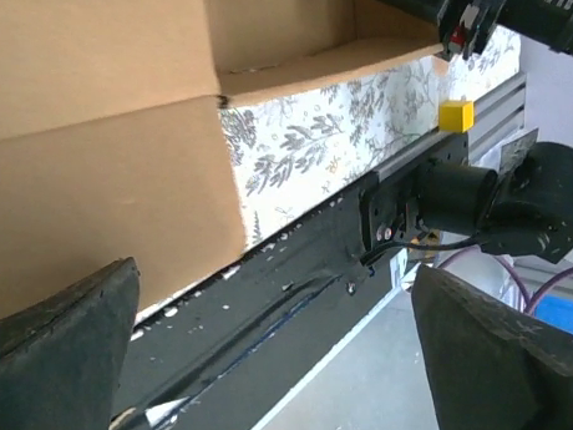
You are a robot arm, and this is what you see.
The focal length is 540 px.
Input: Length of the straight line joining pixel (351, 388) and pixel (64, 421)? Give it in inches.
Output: About 16.0 in.
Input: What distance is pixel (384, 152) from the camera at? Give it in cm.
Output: Around 45.1 cm.
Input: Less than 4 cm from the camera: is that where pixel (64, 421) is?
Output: no
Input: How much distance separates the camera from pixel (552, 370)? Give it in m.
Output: I'd say 0.077 m.
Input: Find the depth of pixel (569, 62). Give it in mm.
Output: Pixel (569, 62) sits about 672 mm away.
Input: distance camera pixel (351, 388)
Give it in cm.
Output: 47.7 cm from the camera.
